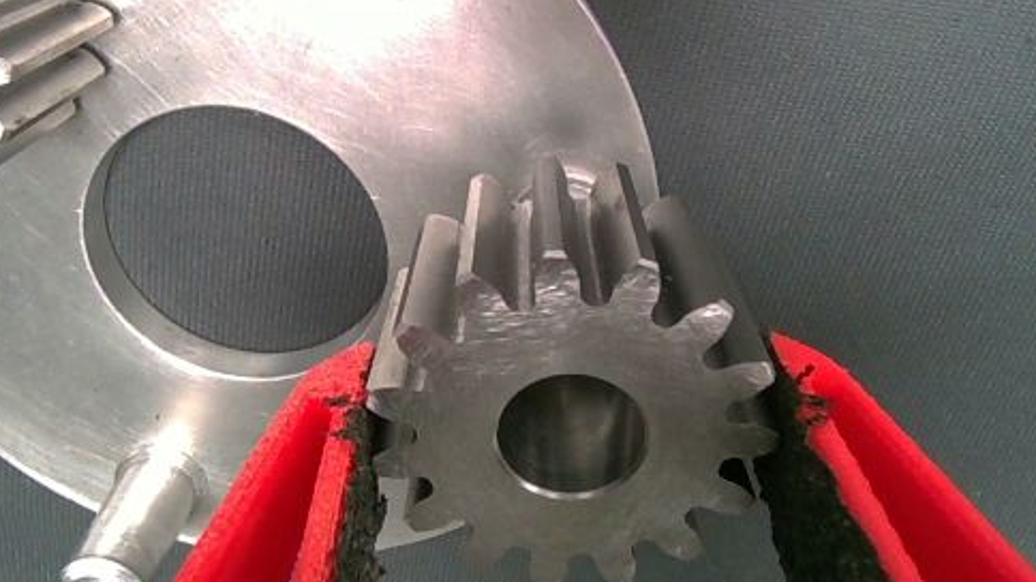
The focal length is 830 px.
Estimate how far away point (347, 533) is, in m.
0.07
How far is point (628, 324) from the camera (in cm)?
7.8
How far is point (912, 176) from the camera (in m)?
0.13
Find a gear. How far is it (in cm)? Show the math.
Position in the image: (557, 300)
Endpoints: (370, 377), (768, 365)
Size in the image = √((768 - 370)² + (377 - 365)²) = 398 px
Physical size ≈ 3.9 cm
Distance = focal length × physical size / size in the image = 830 × 3.9 / 398 = 8.1 cm
